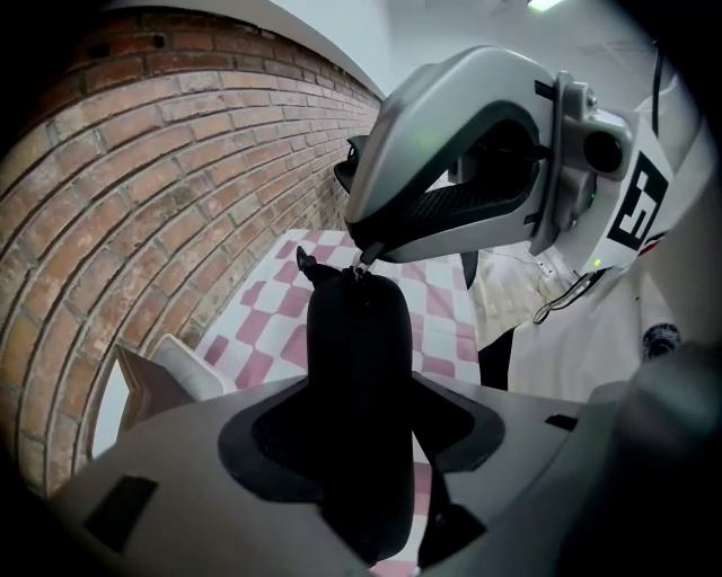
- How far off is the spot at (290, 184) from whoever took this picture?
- About 21.5 inches.
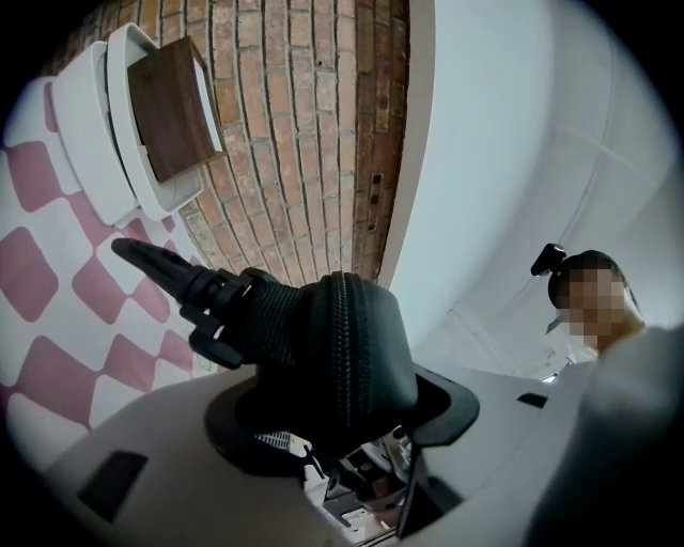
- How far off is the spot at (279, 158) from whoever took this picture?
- About 13.8 inches.
